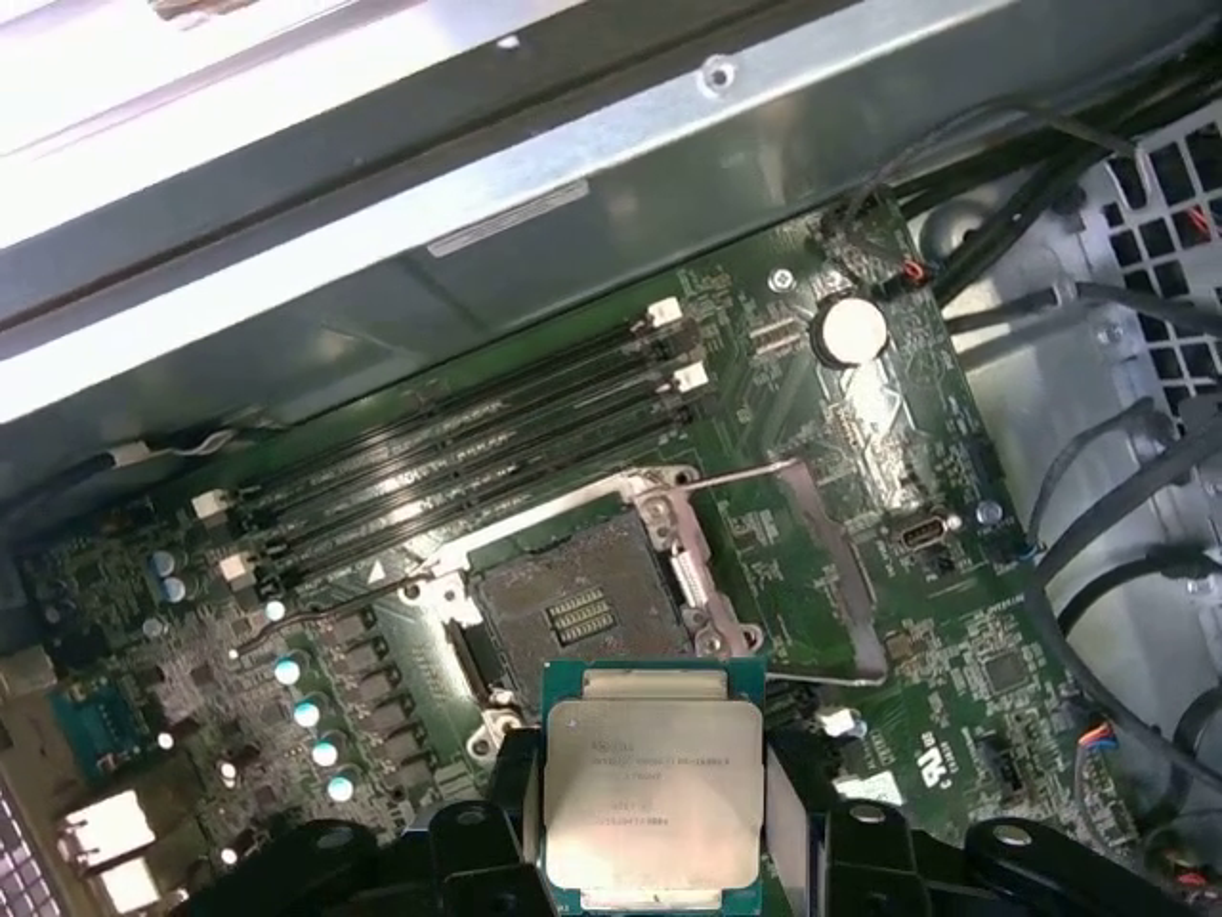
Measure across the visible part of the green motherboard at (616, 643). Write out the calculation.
Real size ≈ 28.3 cm
Endpoints: (199, 796), (1006, 501)
Apparent size = √((1006 - 199)² + (796 - 501)²) = 859 px
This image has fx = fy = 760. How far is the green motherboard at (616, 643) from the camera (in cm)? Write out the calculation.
Depth = focal length · real size / apparent size = 760 · 28.3 / 859 = 25.0 cm
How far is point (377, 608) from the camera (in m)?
0.24
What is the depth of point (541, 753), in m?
0.15
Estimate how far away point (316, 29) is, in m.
0.26
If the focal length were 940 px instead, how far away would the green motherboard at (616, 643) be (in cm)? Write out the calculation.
Depth = focal length · real size / apparent size = 940 · 28.3 / 859 = 31.0 cm
